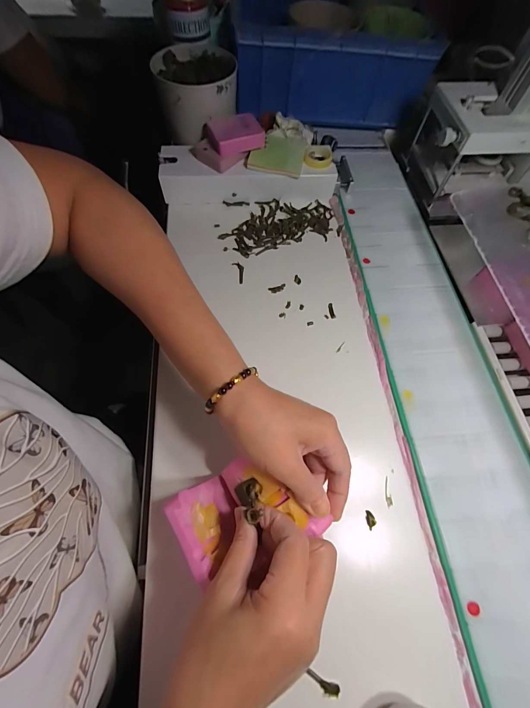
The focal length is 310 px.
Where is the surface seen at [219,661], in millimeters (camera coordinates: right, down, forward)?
(-24, 165, 164)

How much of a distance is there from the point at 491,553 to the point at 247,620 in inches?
9.44

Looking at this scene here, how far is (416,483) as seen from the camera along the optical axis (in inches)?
12.18

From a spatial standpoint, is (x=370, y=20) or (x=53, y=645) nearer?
(x=53, y=645)

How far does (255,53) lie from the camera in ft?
1.563

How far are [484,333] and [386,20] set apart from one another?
551mm

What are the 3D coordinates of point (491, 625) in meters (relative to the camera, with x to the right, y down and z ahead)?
(0.188, 0.225, 0.254)

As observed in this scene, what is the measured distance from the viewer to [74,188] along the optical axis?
0.740 ft

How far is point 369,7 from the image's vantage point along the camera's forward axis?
507mm

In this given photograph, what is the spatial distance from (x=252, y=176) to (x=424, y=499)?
1.505 ft

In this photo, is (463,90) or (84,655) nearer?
(84,655)

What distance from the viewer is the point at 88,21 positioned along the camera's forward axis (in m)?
0.776

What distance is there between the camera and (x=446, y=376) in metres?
0.349

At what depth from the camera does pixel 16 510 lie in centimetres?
17.4

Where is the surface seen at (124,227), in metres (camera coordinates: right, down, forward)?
(-0.106, -0.096, 0.231)

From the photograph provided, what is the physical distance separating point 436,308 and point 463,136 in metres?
0.231

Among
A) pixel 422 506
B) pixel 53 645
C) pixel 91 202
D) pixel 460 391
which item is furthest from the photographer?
pixel 460 391

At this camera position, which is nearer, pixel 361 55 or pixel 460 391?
pixel 460 391

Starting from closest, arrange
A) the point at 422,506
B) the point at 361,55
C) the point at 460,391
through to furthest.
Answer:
the point at 422,506
the point at 460,391
the point at 361,55

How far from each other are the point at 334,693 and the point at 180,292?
0.330m

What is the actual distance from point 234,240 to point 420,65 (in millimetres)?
434

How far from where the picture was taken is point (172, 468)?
1.003 ft

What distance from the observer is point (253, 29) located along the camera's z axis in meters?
0.446
